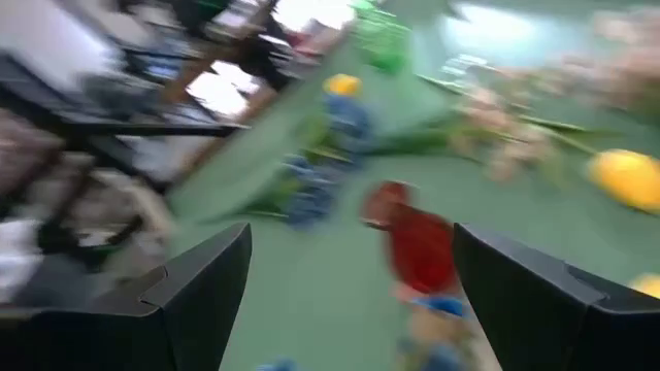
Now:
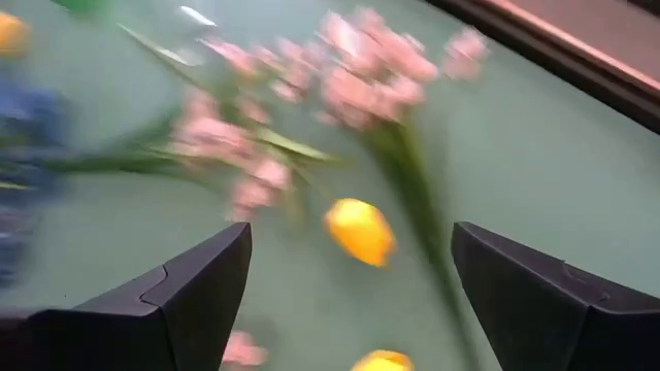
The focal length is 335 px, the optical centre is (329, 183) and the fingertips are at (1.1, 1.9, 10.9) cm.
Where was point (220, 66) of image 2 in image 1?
[487, 83]
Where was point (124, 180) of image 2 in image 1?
[401, 157]
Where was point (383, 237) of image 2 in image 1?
out of view
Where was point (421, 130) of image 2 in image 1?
out of view
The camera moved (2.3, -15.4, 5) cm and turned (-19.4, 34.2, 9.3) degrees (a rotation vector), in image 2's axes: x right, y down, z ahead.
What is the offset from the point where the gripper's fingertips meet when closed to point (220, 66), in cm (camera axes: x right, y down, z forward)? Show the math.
In image 1: (487, 83)
Lens distortion: small
Without the rotation = (487, 83) rotated by (19.4, -34.2, -9.3) degrees = (254, -59)
Parallax in y = -59 - 66 = -125 px
Pixels from centre = -59 - 183 = -242 px
Depth = (focal length * move down - pixels from centre * move ahead) / parallax = (335 * (-15.4) - (-242) * 5) / (-125) = (-5159 - (-1210)) / (-125) = -3949 / (-125) = 31.6 cm
Right of the camera ≈ -10.4 cm
Down from the camera ≈ -11.2 cm
From the fingertips = (right, down, depth) - fingertips = (-10.4, -11.2, 31.6) - (1.1, 1.9, 10.9) = (-11.5, -13.1, 20.7) cm
Between the fingers? no
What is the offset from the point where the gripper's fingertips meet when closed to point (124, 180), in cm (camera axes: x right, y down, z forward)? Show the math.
In image 1: (401, 157)
Lens distortion: small
Without the rotation = (401, 157) rotated by (19.4, -34.2, -9.3) degrees = (172, 31)
Parallax in y = 31 - 180 = -149 px
Pixels from centre = 31 - 183 = -152 px
Depth = (focal length * move down - pixels from centre * move ahead) / parallax = (335 * (-15.4) - (-152) * 5) / (-149) = (-5159 - (-760)) / (-149) = -4399 / (-149) = 29.5 cm
Right of the camera ≈ -18.3 cm
Down from the camera ≈ -0.3 cm
From the fingertips = (right, down, depth) - fingertips = (-18.3, -0.3, 29.5) - (1.1, 1.9, 10.9) = (-19.4, -2.2, 18.6) cm
Between the fingers? no
